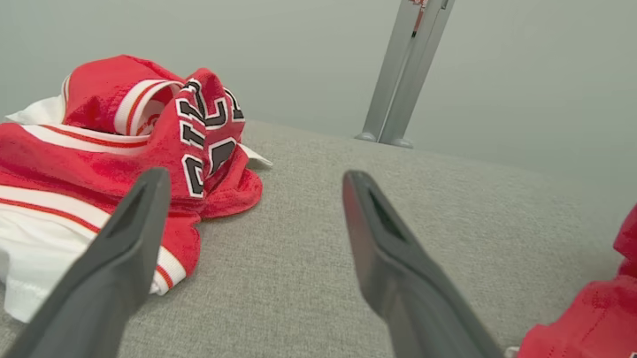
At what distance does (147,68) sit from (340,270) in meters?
0.19

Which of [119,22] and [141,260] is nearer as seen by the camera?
[141,260]

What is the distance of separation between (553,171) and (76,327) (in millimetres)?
894

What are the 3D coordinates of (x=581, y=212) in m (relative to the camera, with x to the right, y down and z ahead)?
(0.233, 0.029, 0.431)

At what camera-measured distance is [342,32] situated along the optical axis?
0.69 meters

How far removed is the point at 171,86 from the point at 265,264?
0.435 ft

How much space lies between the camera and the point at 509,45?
0.72 meters

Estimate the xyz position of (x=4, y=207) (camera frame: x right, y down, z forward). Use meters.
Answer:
(-0.177, 0.017, 0.218)

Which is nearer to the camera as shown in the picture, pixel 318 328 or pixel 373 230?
pixel 373 230

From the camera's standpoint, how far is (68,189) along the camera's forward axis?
0.23 m

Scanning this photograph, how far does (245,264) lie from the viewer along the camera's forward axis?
0.879 ft

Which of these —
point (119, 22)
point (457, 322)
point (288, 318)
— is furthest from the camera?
point (119, 22)

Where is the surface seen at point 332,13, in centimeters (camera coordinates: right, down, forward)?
(2.1, -26.0, 68.0)

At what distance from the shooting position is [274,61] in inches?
28.13

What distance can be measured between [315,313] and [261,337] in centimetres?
3.6

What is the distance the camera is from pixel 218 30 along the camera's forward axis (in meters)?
0.68

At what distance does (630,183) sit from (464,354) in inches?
36.95

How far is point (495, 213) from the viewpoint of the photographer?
389 mm

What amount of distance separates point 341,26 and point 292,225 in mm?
475

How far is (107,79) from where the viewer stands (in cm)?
26.7

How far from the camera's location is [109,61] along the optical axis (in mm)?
287

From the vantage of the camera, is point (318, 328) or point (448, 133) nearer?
point (318, 328)

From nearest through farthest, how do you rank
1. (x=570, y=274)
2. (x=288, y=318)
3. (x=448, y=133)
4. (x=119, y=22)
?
(x=288, y=318), (x=570, y=274), (x=119, y=22), (x=448, y=133)
